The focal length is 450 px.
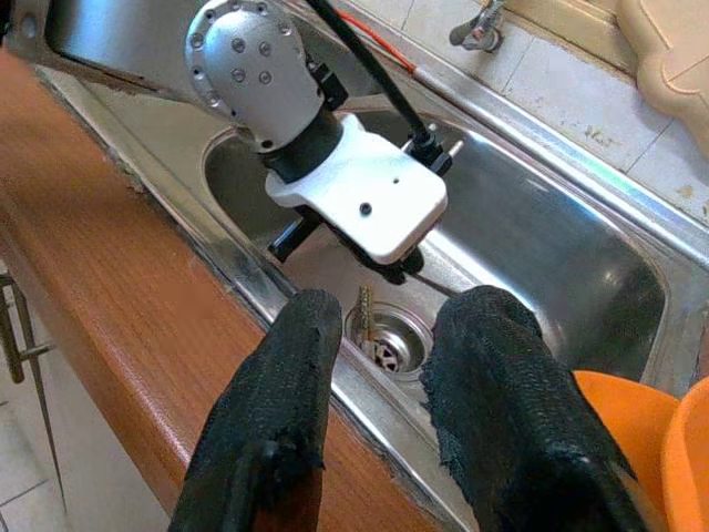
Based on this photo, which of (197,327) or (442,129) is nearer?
(197,327)

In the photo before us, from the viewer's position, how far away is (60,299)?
193mm

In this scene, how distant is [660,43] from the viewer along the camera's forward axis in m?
0.462

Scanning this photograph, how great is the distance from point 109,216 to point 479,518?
23.3cm

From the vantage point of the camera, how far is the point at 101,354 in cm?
18.3

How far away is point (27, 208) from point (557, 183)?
0.480 meters

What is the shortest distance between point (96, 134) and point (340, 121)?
0.162 m

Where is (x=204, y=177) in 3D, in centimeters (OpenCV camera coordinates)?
(-9.8, -5.6, 28.9)

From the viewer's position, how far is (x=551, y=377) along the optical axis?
68 mm

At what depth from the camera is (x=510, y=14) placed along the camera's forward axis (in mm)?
567

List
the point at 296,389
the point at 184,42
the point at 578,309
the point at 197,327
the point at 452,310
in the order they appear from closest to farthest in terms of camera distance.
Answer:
the point at 296,389 < the point at 452,310 < the point at 184,42 < the point at 197,327 < the point at 578,309

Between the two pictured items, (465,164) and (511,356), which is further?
(465,164)

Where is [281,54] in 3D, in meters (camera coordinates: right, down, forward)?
(-0.033, -0.094, 0.199)

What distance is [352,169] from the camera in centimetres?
22.1

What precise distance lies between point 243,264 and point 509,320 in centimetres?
18.2

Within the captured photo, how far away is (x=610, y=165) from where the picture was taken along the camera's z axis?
532 millimetres

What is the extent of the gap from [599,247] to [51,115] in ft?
1.634

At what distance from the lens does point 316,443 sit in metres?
0.064

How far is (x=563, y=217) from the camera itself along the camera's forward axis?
19.35 inches

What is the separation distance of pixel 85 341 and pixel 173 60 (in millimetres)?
123

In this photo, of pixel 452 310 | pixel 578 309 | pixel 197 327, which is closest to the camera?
pixel 452 310

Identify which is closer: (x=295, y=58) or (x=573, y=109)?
(x=295, y=58)

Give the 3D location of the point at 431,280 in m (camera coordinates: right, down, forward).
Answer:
(0.093, 0.022, 0.544)
